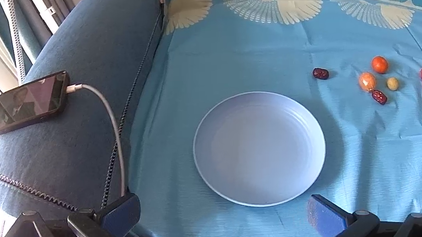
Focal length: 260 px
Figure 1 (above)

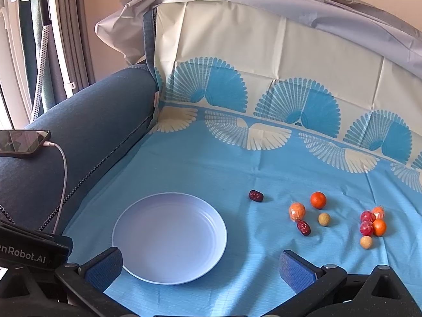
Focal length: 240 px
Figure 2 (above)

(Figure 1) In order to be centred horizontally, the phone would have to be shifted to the right.
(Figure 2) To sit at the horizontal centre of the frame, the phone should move right.
